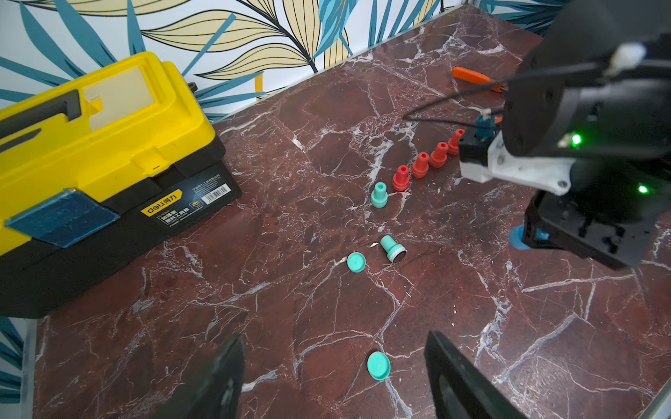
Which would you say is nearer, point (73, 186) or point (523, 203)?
point (73, 186)

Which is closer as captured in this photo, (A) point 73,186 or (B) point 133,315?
(A) point 73,186

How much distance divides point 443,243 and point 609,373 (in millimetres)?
211

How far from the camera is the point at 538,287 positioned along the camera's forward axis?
1.016ft

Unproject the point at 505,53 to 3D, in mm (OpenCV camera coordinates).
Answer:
(402, -343, 554)

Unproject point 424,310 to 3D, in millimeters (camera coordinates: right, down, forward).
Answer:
(117, 125, 308)

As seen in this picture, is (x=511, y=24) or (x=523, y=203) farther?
(x=511, y=24)

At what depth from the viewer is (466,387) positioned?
0.217 ft

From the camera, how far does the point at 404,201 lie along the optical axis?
0.386m

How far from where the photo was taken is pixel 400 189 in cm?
39.3

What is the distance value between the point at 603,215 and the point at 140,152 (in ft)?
1.420

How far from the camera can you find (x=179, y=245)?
0.381 meters

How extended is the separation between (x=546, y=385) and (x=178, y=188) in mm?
503

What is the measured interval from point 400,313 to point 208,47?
0.552 metres

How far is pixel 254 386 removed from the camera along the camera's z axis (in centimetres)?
28.3

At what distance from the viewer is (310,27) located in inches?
20.92

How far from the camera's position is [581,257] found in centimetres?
18.8

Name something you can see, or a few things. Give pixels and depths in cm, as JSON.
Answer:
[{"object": "teal cap", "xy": [377, 366], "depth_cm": 28.0}]
